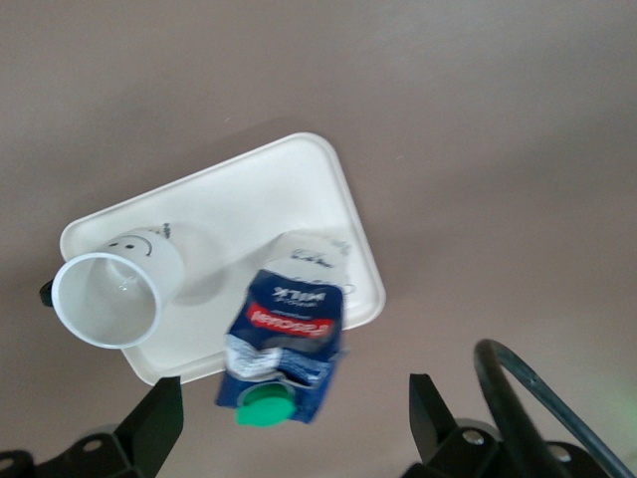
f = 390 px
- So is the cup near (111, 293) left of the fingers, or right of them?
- Going by the photo, left.
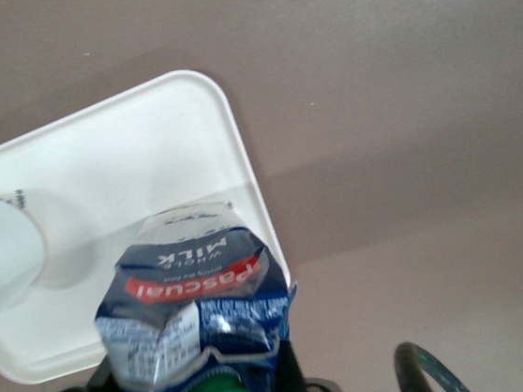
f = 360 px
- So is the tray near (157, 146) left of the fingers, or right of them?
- Going by the photo, left.
